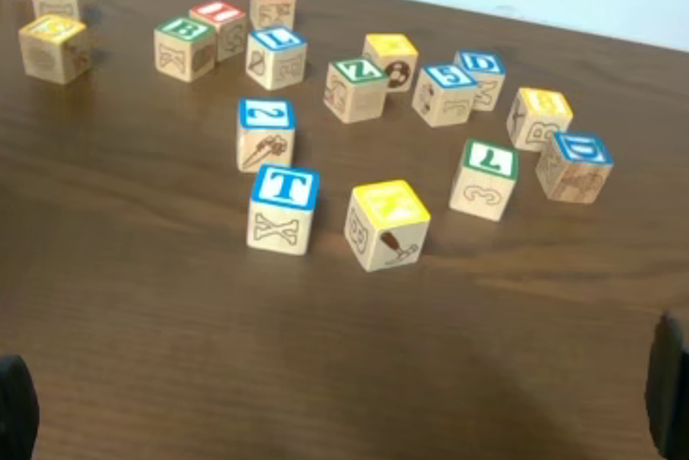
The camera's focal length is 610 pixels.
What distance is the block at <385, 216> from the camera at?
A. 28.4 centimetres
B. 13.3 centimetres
A.
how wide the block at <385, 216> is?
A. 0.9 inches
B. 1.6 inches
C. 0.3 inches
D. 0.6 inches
B.
